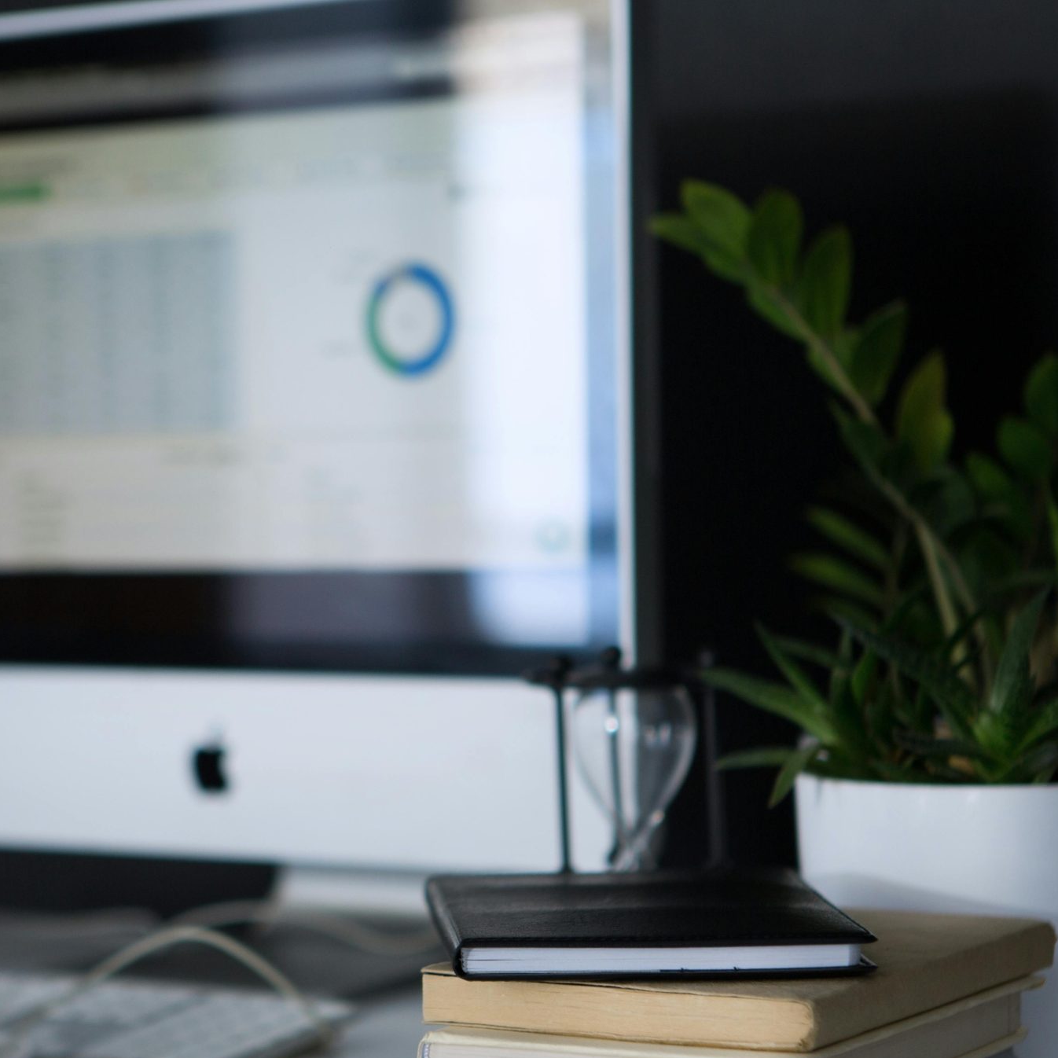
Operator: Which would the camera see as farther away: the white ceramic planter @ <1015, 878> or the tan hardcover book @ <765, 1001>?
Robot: The white ceramic planter, by depth.
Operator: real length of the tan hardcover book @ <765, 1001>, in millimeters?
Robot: Roughly 214 millimeters at its longest.
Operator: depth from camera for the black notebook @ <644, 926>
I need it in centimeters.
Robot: It's 101 centimeters away.
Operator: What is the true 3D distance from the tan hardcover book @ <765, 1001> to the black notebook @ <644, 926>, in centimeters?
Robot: They're about 6 centimeters apart.
